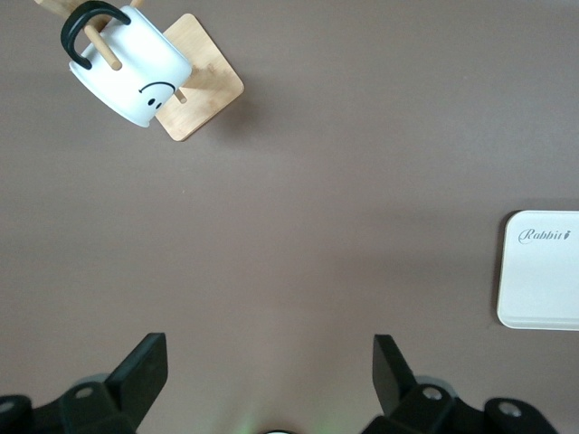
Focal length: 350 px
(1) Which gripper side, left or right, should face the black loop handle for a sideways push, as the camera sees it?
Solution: left
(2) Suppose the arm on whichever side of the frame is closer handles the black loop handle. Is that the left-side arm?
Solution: yes
